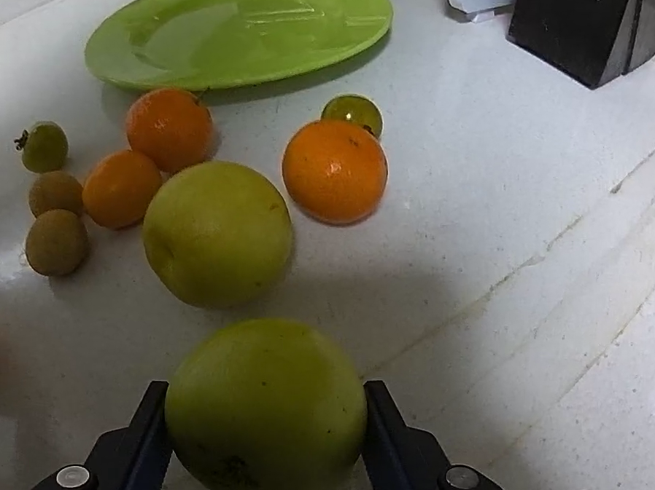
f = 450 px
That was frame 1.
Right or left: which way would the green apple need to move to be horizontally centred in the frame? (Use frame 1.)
right

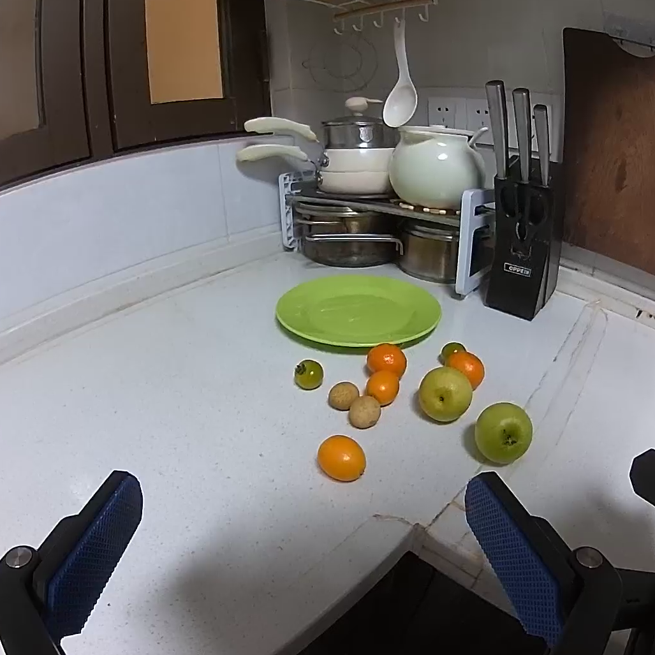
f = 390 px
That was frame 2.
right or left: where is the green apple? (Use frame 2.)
right

